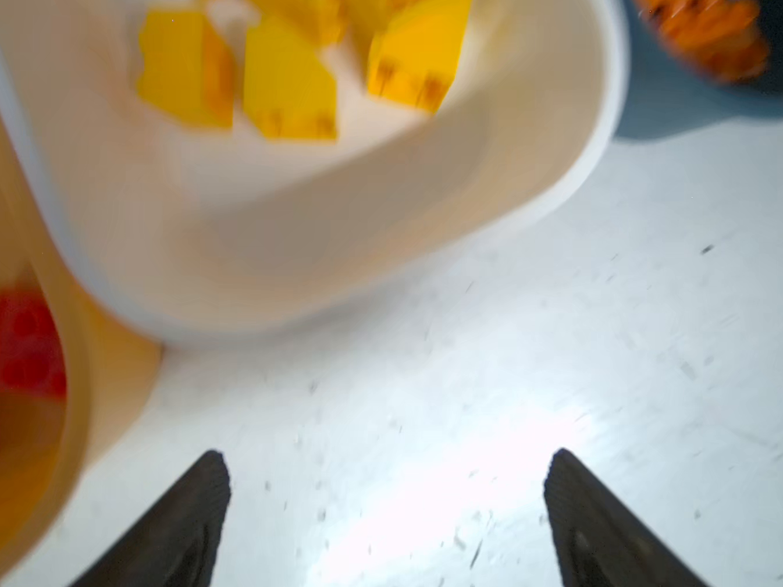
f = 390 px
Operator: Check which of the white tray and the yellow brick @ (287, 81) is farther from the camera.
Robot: white tray
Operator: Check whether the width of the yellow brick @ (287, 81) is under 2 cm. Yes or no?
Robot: no
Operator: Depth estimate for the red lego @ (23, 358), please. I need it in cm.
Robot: 13.6
